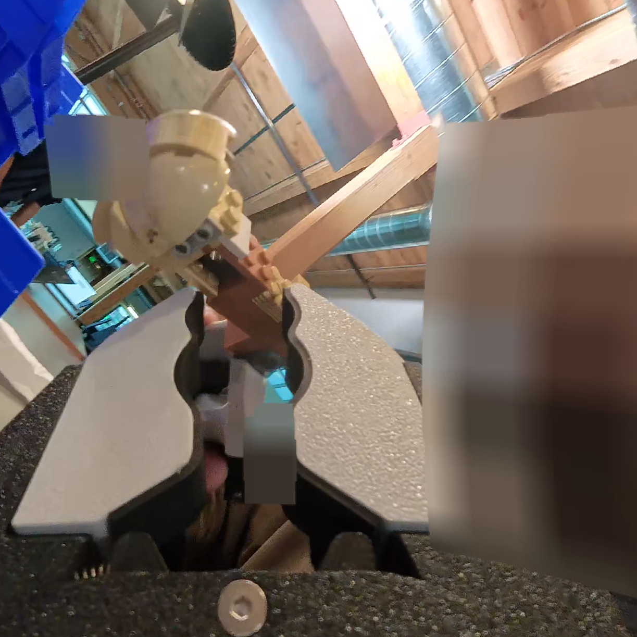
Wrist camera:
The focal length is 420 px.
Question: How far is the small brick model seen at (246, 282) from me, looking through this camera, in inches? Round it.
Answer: 5 inches from the camera.

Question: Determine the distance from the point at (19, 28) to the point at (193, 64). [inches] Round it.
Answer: ~190 inches

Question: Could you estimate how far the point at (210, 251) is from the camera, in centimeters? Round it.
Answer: 12 centimeters, roughly.

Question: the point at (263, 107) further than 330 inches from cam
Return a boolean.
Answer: false

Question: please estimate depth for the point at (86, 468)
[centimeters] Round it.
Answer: Estimated at 6 centimeters.

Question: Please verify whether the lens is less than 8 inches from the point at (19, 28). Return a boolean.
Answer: false

